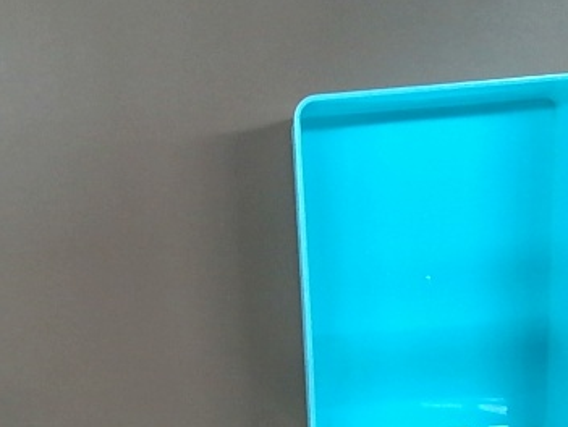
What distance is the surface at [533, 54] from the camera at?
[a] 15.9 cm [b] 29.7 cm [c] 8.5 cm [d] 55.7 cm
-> d
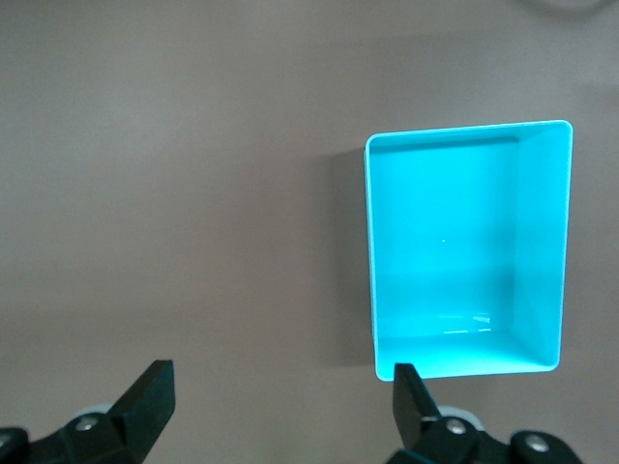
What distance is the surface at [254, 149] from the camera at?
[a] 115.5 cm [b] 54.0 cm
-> b
